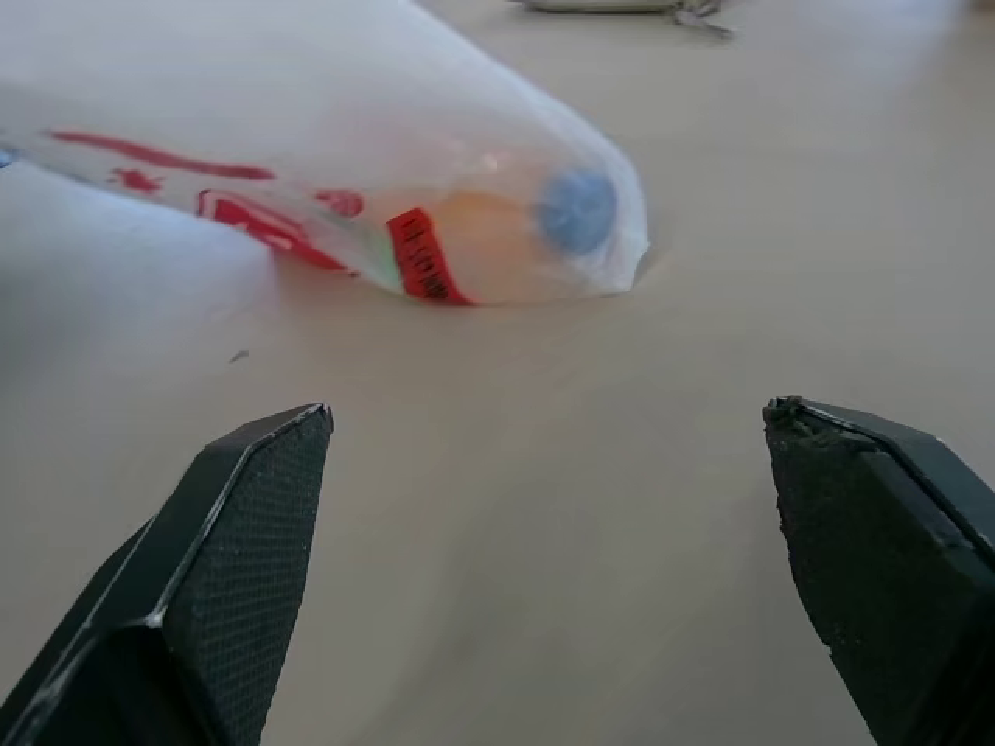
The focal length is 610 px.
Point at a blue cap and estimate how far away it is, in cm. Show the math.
Location: (579, 210)
Edges: (576, 168), (576, 257)
Apparent span = 257 − 168 = 89 px
Actual span ≈ 3.0 cm
Depth = focal length × actual span ÷ apparent span = 610 × 3.0 ÷ 89 = 20.6 cm
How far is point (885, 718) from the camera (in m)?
0.07
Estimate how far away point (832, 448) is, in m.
0.08
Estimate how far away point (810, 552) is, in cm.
8.4
